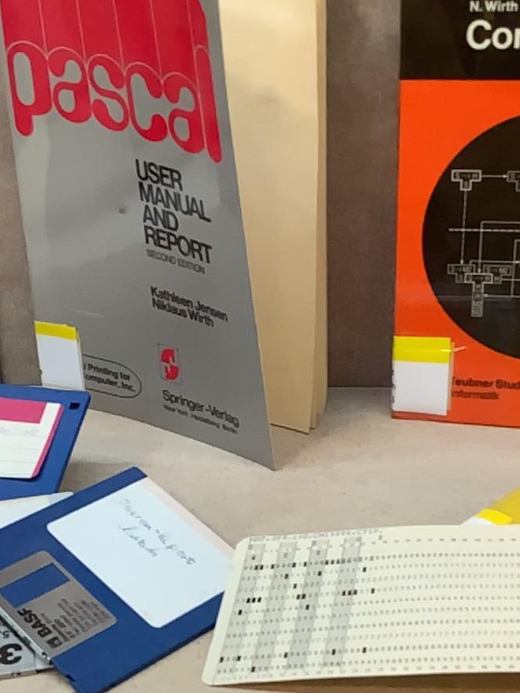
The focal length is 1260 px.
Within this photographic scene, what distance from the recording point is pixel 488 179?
23.3 inches

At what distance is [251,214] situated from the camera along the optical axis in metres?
0.56

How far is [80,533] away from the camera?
0.50 meters

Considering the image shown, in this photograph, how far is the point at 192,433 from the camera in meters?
0.61

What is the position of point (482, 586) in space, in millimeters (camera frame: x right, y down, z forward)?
(82, 88, 456)

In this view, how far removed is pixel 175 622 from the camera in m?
0.47

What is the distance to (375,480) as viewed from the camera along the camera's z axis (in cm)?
57

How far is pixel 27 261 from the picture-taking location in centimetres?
63

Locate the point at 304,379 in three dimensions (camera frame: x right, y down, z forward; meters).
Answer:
(0.02, 0.02, 0.62)

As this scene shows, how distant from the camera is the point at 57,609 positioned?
467mm

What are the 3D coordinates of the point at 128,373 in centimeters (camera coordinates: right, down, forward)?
(-6, 1, 62)

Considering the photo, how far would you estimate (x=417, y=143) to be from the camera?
596 mm
